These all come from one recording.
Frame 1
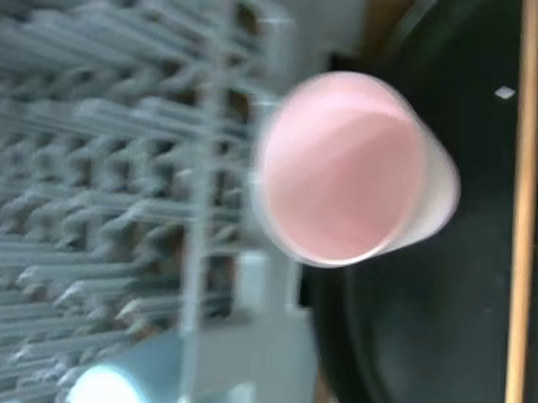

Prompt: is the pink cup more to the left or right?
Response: right

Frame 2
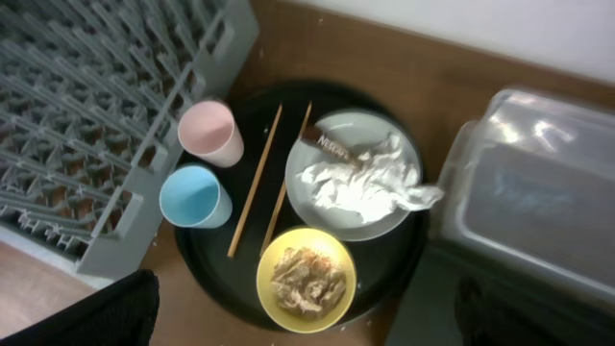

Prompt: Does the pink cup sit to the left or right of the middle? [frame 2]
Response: left

